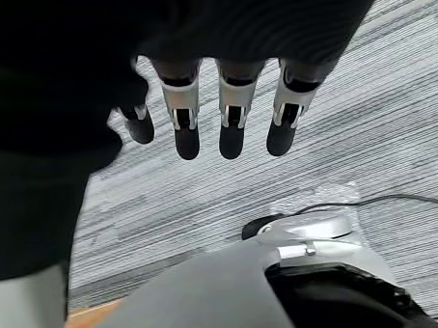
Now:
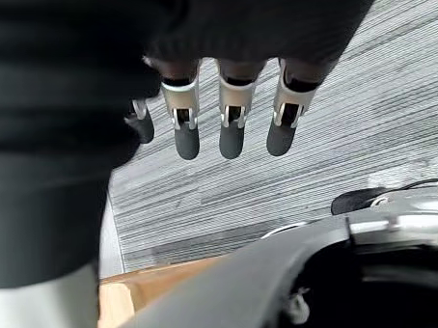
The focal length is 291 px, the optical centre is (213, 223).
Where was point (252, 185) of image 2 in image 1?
[168, 218]
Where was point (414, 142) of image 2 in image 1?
[301, 174]
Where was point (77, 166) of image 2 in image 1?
on the gripper
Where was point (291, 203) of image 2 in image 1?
[207, 232]
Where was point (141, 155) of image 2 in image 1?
hidden
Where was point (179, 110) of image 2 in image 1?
on the gripper
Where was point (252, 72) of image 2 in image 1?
on the gripper
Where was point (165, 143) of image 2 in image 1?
hidden
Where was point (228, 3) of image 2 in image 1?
on the gripper
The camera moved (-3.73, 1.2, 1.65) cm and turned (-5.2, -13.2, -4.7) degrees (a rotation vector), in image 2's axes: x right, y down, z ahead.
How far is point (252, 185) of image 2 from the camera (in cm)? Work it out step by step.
Match in image 1: (168, 218)
Lens distortion: small
Without the rotation = (168, 218) rotated by (5.2, 13.2, 4.7) degrees = (237, 191)
Disparity in x = 237 - 252 = -15 px
Pixels from centre = 237 - 213 = 24 px
Depth = (focal length * move right - pixels from centre * move ahead) / disparity = (291 * (-3.73) - 24 * 1.65) / (-15) = (-1085.43 - 39.6) / (-15) = -1125.03 / (-15) = 75.0 cm
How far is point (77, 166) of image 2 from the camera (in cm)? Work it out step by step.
Match in image 1: it moves with the camera, so can't triangulate
Estimated depth: about 5.2 cm
